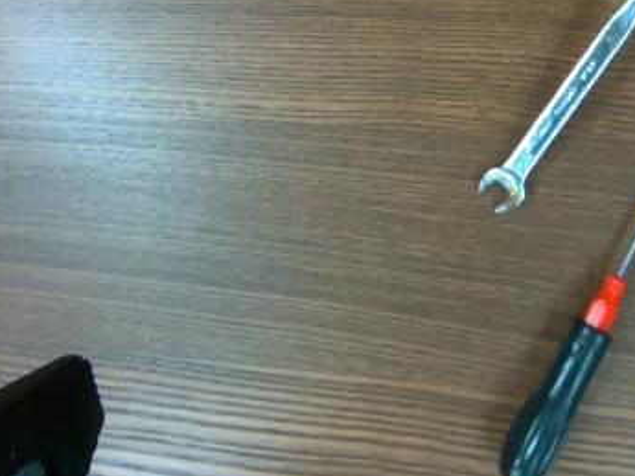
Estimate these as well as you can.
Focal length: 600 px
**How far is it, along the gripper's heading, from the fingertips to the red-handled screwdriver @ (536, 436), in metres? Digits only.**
0.109

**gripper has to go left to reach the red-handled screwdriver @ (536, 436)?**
Nope

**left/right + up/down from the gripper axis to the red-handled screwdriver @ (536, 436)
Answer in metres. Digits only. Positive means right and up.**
[0.062, -0.133]

